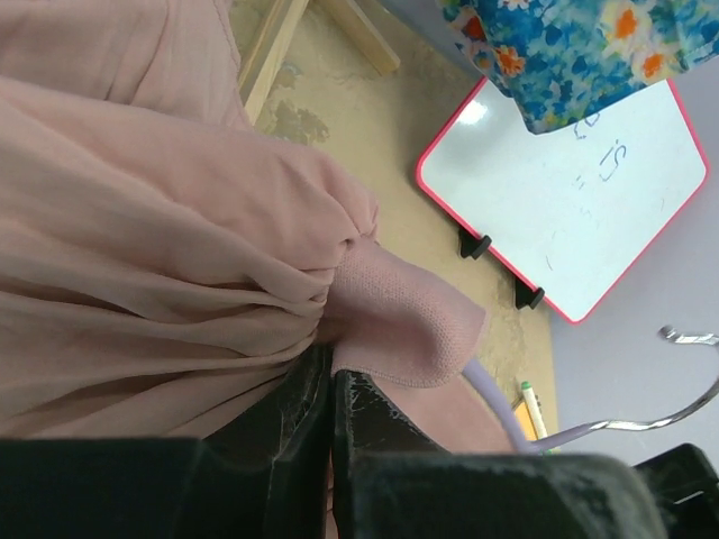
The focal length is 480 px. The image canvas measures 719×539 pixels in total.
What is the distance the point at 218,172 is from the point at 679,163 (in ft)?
2.349

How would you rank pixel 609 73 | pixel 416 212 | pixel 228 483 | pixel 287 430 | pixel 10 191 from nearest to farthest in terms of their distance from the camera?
pixel 228 483
pixel 287 430
pixel 10 191
pixel 609 73
pixel 416 212

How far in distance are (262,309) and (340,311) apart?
2.3 cm

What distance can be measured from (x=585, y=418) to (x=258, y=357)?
0.738 meters

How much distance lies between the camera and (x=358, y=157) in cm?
46.5

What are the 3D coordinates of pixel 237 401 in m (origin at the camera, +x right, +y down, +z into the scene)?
(-0.037, 0.040, 0.144)

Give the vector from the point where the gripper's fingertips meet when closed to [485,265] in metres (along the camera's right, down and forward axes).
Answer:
(0.171, -0.031, 0.480)

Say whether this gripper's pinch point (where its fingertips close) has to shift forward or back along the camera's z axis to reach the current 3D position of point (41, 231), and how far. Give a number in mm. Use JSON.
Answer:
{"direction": "back", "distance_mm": 26}

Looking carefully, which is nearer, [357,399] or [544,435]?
[357,399]

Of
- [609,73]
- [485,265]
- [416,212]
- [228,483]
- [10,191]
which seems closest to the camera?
[228,483]

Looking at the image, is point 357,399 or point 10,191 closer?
point 357,399

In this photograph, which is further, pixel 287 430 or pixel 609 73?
pixel 609 73

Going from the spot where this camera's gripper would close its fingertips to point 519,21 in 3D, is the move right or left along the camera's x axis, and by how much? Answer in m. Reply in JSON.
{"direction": "right", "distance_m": 0.117}

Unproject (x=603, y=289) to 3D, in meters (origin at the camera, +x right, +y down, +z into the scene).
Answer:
(0.365, 0.030, 0.716)

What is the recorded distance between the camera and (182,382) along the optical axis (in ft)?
0.462

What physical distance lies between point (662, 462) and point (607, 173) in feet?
1.468

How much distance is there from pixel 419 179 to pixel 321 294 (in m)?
0.386

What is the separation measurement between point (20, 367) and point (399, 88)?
1.599 feet

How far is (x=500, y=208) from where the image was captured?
569mm

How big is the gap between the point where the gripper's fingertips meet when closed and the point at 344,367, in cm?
2.7

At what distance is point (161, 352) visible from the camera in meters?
0.139

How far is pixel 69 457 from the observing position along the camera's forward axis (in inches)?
1.28

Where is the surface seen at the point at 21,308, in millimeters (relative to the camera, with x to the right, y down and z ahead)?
(-86, 10, 122)

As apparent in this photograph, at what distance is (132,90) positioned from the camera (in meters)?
0.150

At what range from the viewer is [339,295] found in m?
0.145

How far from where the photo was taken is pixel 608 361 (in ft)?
2.418

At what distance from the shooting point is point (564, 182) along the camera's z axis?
590 mm
